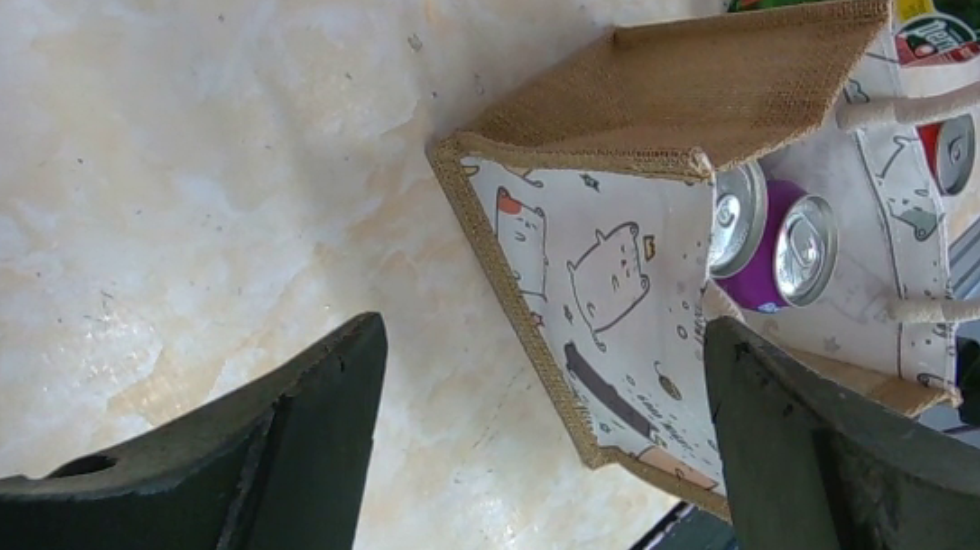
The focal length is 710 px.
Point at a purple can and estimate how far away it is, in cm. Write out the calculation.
Location: (791, 265)
Endpoints: (757, 311), (816, 197)
Size in pixels = sqrt((816 - 757)^2 + (311 - 197)^2) = 128 px
Real size: about 6.1 cm
Distance = focal length * real size / size in pixels = 710 * 6.1 / 128 = 33.8 cm
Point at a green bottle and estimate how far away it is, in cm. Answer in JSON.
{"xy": [952, 4], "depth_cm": 35.5}
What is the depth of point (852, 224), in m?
0.36
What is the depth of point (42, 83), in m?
0.23
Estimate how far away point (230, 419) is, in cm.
9.0
